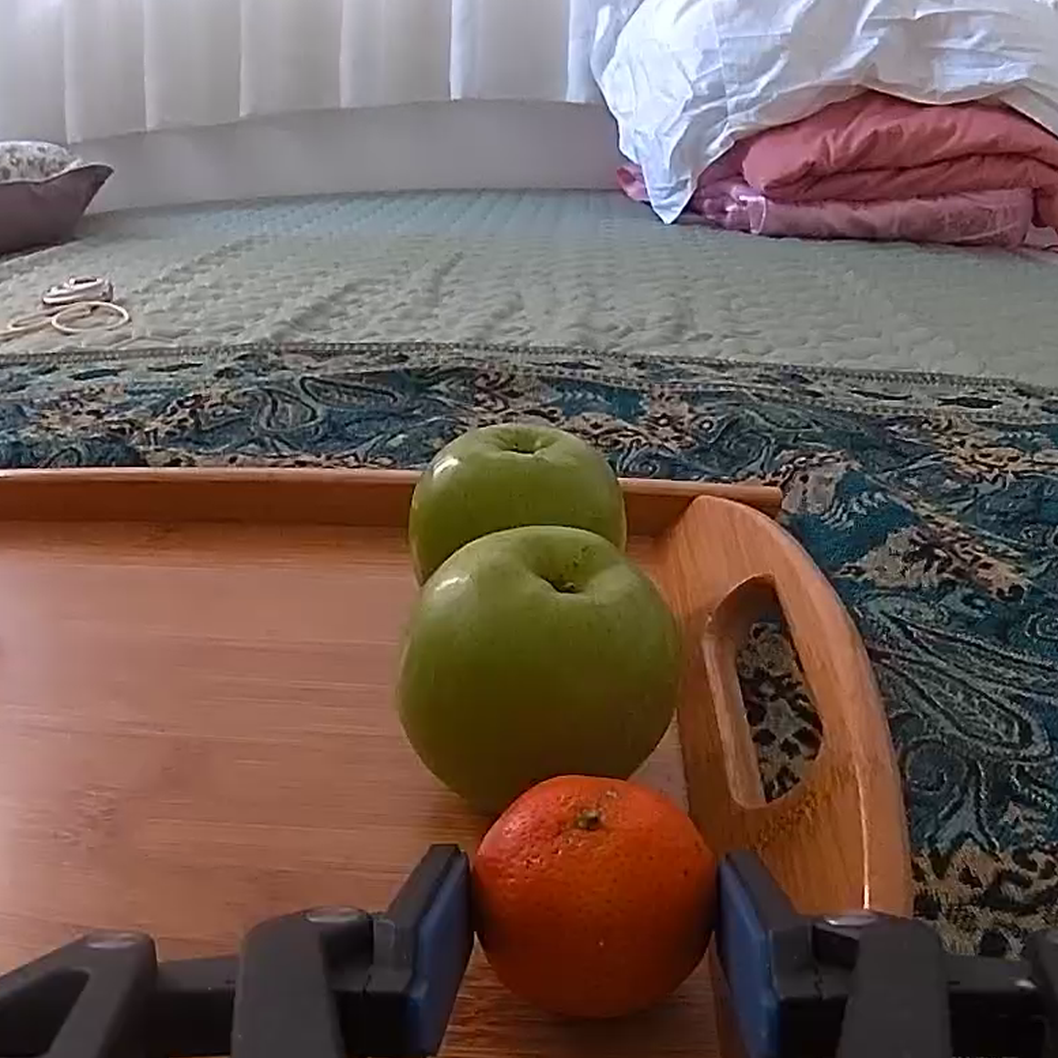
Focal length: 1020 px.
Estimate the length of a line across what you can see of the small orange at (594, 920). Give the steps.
Actual size: about 3.4 cm
Opposite edges: (594, 778), (594, 1019)
Size in pixels = 1019 - 778 = 241 px
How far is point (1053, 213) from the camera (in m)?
1.205
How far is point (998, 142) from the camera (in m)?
1.113
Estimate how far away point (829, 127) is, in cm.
113.8
